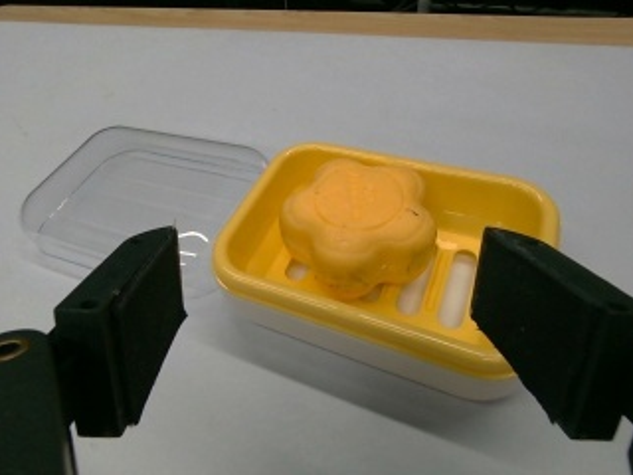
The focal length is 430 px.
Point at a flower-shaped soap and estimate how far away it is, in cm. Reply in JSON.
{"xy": [357, 224], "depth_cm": 16.7}
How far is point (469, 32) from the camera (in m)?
0.35
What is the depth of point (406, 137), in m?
0.27
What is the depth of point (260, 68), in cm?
35.0
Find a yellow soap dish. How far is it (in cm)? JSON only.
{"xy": [366, 325], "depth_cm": 15.1}
